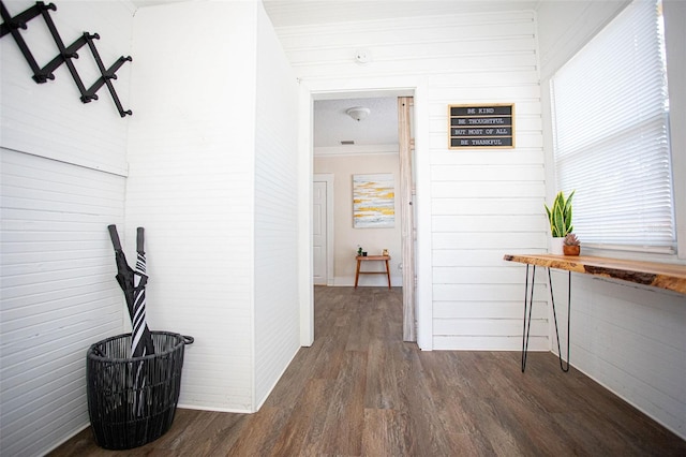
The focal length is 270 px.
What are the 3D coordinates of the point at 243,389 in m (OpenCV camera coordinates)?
(-0.48, 0.78, 1.32)

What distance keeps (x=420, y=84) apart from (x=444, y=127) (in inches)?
15.4

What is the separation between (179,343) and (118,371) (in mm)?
223

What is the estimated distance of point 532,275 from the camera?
79.6 inches

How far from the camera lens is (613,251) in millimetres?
1449

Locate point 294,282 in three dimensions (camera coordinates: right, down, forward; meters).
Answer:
(-0.36, 0.40, 2.04)

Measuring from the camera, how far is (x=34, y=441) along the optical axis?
103cm

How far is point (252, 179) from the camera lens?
1.37 meters

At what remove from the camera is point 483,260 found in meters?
2.06

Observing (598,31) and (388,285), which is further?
(388,285)

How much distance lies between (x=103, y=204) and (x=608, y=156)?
262cm

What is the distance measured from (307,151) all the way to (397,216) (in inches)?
117

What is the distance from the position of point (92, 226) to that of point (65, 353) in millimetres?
546

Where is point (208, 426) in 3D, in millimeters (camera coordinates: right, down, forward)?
(-597, 878, 1211)

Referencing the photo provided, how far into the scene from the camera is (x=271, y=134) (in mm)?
1621

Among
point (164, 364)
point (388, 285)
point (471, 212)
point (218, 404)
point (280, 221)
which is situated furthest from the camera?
point (388, 285)

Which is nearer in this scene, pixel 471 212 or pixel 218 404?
pixel 218 404

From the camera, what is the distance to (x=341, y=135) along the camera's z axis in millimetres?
4441

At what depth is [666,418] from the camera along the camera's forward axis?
119 cm

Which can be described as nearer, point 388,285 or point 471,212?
point 471,212

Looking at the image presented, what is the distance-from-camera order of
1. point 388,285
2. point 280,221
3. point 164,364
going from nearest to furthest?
1. point 164,364
2. point 280,221
3. point 388,285

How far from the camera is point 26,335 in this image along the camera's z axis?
3.34 ft

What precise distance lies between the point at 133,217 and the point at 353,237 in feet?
12.4
